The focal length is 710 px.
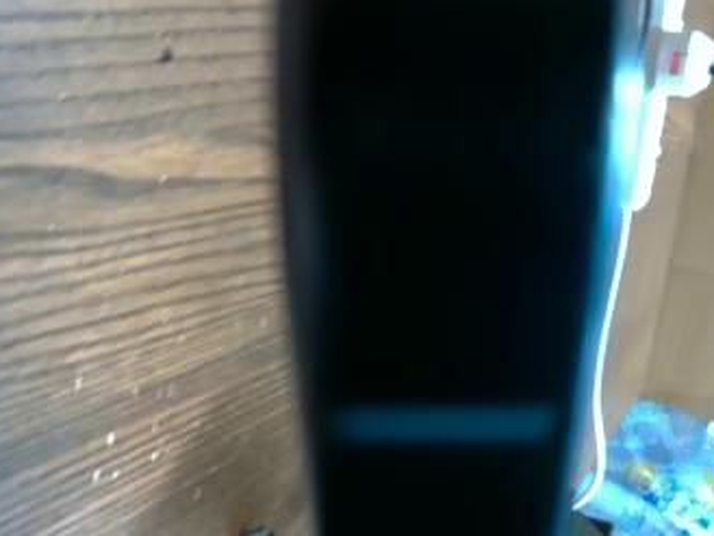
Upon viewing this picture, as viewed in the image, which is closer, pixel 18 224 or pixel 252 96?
pixel 18 224

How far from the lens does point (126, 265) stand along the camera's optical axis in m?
0.198

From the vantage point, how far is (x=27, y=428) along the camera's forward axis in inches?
7.31

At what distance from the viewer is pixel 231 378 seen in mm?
245

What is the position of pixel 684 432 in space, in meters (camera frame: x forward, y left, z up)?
(0.991, -0.482, -0.243)

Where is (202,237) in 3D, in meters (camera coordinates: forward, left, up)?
(0.219, 0.046, 0.009)

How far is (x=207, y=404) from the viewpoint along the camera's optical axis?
23.8 centimetres

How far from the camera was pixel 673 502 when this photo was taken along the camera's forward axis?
1.018m

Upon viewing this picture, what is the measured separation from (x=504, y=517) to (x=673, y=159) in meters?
0.856

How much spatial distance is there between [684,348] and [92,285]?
0.918 m

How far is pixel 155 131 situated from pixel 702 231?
87.2 centimetres

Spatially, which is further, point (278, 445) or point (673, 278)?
point (673, 278)

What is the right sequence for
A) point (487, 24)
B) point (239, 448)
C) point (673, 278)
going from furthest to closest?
point (673, 278)
point (239, 448)
point (487, 24)

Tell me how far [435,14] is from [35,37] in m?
0.150

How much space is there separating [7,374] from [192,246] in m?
0.061

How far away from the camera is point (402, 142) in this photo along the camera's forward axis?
4.2 centimetres

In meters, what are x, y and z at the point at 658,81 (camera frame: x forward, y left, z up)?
(0.534, -0.238, 0.148)

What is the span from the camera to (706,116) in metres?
0.877

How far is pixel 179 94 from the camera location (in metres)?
0.200

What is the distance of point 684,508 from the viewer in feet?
3.317

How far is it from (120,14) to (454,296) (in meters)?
0.163

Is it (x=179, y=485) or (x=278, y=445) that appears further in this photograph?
(x=278, y=445)

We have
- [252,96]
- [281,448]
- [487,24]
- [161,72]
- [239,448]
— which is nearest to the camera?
[487,24]
